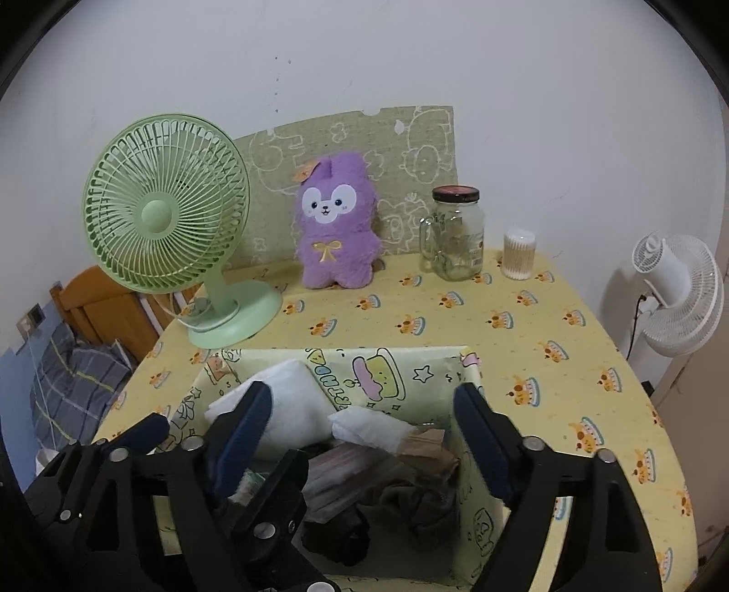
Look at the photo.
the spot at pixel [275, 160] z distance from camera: 44.2 cm
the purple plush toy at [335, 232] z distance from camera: 41.1 cm
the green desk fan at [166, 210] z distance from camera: 22.4 cm
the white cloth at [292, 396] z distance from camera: 17.9 cm
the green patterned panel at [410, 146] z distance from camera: 41.8 cm
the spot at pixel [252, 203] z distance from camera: 49.4 cm
